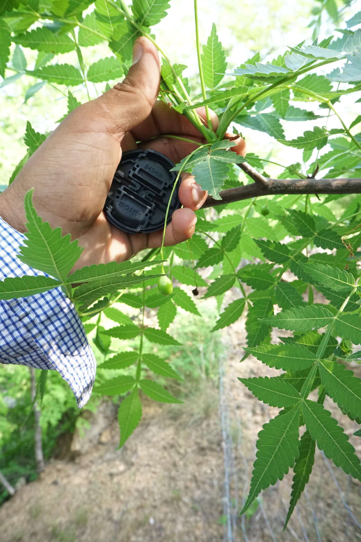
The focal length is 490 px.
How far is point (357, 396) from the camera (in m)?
0.184
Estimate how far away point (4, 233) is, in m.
0.232
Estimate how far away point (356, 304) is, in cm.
21.7
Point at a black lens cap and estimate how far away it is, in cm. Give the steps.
Location: (142, 192)
Edge pixels: (129, 233), (155, 150)
Apparent span = √((155 − 129)² + (233 − 150)²) = 87 px
Physical span ≈ 5.0 cm
Distance from the camera = focal length × physical span ÷ apparent span = 490 × 5.0 ÷ 87 = 28.2 cm
